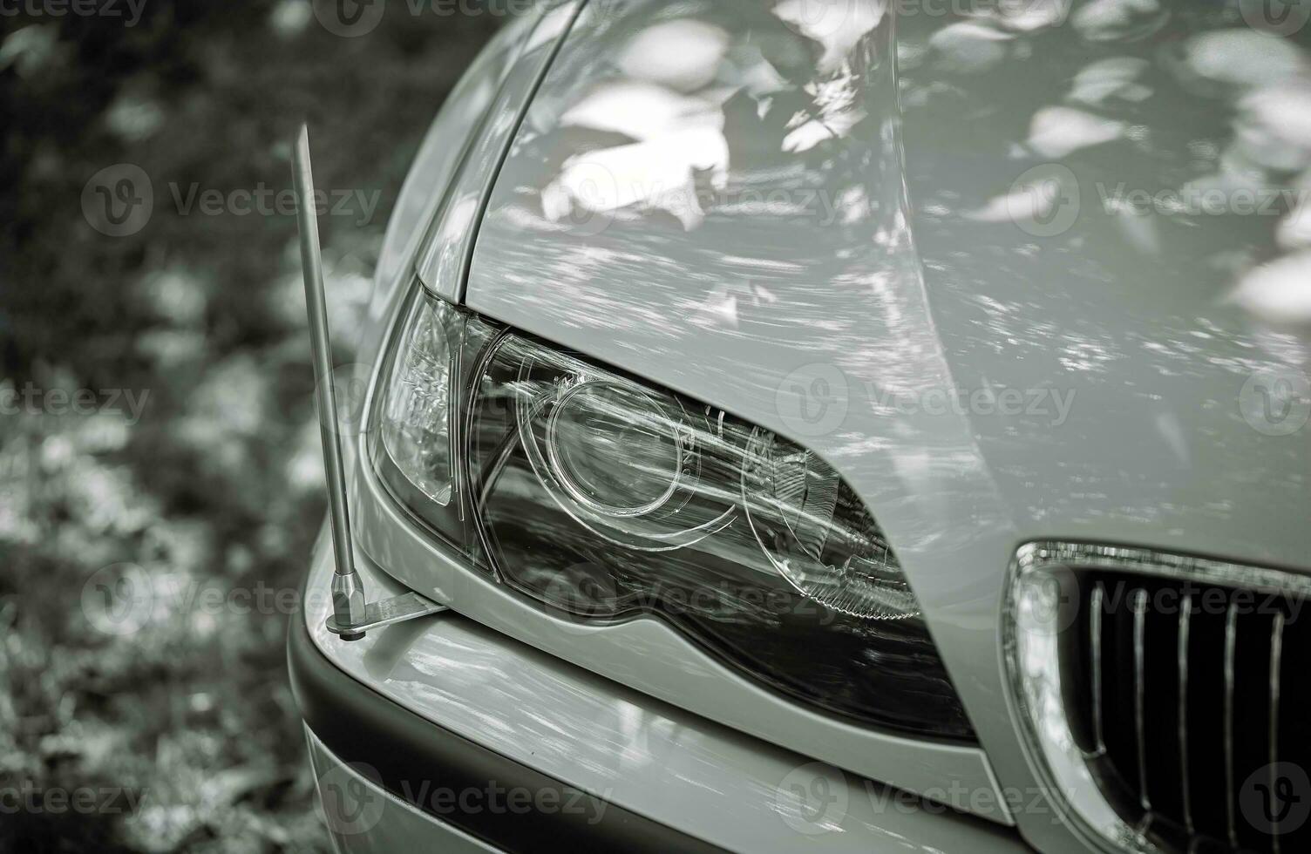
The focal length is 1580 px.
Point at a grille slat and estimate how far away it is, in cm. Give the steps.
Position in the image: (1184, 711)
Opposite edges: (1184, 596), (1189, 835)
Span in the image = √((1189 - 1184)² + (835 - 596)²) = 239 px
True span ≈ 13.4 cm
Depth = focal length × true span / span in the image = 1580 × 13.4 / 239 = 88.6 cm
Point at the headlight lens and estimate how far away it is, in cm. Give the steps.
Position in the image: (658, 518)
Opposite edges: (390, 371), (967, 721)
Span in the image = √((967 - 390)² + (721 - 371)²) = 675 px
True span ≈ 41.8 cm
Depth = focal length × true span / span in the image = 1580 × 41.8 / 675 = 97.8 cm
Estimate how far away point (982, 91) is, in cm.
104.9
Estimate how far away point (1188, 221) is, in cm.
95.9
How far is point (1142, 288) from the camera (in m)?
0.932
